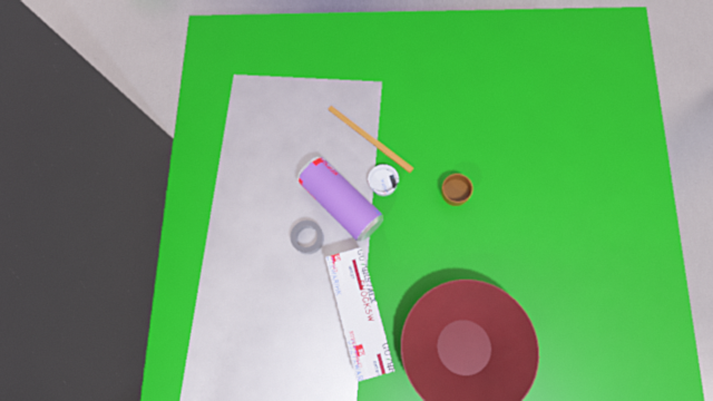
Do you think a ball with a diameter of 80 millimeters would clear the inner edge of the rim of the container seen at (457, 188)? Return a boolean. false
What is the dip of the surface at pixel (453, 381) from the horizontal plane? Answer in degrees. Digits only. 41
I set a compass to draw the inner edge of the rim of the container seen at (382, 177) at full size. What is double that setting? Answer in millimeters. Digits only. 41
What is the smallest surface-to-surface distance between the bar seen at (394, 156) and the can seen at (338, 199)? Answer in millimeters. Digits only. 73
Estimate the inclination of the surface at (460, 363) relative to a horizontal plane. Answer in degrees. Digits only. 0
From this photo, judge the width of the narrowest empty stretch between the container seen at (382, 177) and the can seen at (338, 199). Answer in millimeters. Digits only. 19
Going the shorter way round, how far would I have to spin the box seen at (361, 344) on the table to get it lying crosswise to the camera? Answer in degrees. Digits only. 75
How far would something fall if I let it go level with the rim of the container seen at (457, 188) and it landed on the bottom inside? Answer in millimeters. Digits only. 20
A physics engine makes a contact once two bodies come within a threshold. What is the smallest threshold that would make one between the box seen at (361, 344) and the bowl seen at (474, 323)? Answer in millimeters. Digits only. 13
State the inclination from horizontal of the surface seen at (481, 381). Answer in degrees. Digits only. 41
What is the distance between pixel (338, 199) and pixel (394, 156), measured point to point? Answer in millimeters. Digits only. 125
